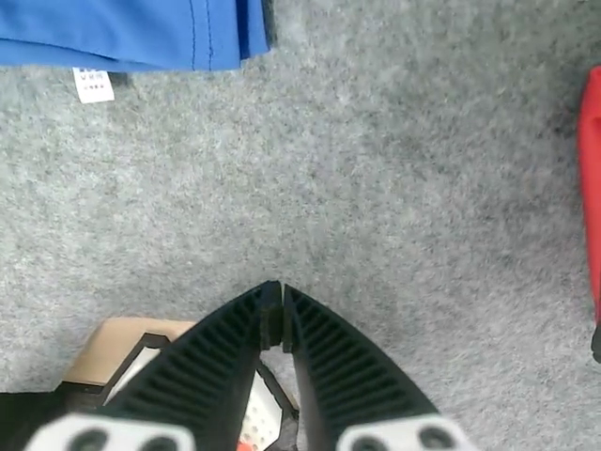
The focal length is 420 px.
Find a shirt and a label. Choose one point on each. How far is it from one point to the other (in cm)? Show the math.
Shirt: pixel (142, 28), depth ~ 16.1 cm
Label: pixel (90, 84), depth ~ 18.3 cm
Offset across the image ~ 3.4 cm
Depth offset = 18.3 - 16.1 = 2.2 cm
Total distance = sqrt(offset across the image**2 + depth offset**2) = sqrt(3.4**2 + 2.2**2) = 4.0 cm
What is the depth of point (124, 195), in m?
0.21
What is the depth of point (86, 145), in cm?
19.8
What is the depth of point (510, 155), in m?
0.18
